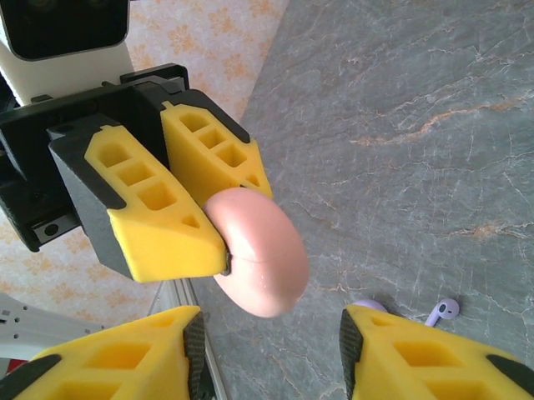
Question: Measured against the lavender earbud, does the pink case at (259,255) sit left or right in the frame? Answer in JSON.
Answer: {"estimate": "left"}

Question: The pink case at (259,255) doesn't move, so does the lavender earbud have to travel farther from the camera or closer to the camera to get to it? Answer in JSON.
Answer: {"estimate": "closer"}

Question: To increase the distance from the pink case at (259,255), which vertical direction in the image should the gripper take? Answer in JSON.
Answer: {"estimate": "down"}

